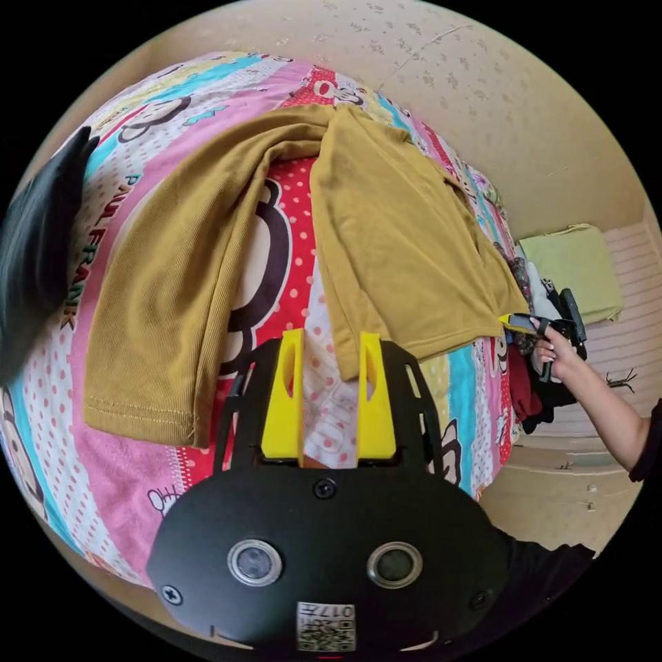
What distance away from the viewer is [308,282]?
197mm

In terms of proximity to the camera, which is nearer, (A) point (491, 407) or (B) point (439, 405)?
(B) point (439, 405)

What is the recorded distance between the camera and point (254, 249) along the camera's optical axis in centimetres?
17.6

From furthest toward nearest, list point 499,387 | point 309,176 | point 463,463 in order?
point 499,387 > point 463,463 > point 309,176

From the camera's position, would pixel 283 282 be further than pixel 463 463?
No

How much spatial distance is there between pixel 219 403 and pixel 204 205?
0.610 feet

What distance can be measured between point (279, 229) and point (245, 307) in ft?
0.305

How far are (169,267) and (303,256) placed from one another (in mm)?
132

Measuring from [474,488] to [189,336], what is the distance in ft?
1.988

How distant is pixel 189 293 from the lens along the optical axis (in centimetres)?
14.0

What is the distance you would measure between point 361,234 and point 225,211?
0.554 ft

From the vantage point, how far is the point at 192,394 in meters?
0.123

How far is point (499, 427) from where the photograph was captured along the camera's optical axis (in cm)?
43.3

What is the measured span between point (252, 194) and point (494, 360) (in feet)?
2.245

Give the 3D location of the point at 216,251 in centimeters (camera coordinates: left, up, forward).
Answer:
(11.3, 8.3, 15.4)

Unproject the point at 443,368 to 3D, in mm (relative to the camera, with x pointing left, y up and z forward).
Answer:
(-184, -51, 295)

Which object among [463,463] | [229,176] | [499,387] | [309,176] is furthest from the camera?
[499,387]

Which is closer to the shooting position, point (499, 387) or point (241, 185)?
point (241, 185)

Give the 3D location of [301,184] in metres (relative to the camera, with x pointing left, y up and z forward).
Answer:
(0.042, 0.197, 0.201)

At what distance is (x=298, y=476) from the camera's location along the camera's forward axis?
49 mm

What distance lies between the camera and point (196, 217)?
0.428 feet

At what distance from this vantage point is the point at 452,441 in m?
0.289

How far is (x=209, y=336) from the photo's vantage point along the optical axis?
143mm
